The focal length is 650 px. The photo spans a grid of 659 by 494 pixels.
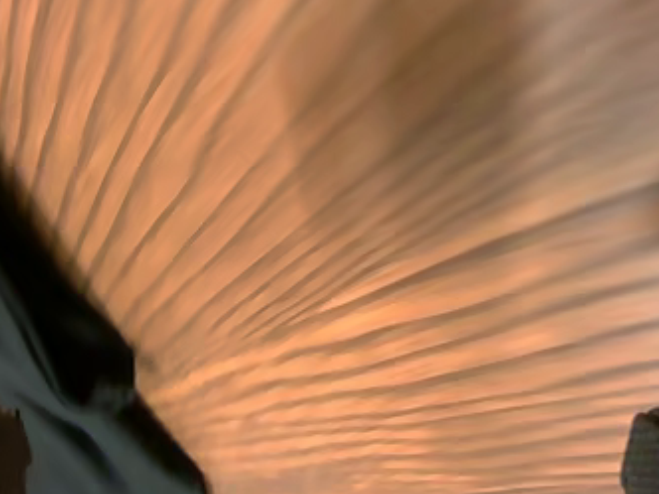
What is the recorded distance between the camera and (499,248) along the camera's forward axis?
0.124 metres

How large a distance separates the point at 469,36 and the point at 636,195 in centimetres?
3.6

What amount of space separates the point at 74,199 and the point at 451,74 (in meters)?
0.139

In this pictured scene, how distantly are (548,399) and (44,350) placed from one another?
17.8cm

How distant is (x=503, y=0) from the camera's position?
0.300 feet

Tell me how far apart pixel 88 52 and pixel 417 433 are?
13.3 centimetres

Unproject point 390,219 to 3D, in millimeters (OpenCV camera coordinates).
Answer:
(13, -6, 134)

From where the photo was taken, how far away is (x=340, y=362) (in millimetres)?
181

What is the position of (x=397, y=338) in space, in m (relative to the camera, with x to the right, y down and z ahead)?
(0.017, 0.022, 0.160)

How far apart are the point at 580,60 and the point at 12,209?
203mm

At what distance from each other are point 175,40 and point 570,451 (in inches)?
5.08

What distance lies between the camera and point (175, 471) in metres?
0.310

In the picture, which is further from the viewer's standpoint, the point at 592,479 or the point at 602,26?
the point at 592,479

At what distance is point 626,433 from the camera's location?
0.459 ft

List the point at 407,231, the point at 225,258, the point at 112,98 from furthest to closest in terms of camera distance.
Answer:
the point at 225,258, the point at 112,98, the point at 407,231

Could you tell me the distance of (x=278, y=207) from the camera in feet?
0.493

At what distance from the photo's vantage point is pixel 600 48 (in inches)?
3.51

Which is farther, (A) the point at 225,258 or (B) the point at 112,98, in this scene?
(A) the point at 225,258

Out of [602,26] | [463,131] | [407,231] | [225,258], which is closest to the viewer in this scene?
[602,26]

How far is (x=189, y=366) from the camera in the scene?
237mm

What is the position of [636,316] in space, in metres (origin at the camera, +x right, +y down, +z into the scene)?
(0.056, 0.012, 0.118)

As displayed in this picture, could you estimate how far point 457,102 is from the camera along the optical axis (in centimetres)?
10.7

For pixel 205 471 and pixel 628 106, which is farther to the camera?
pixel 205 471
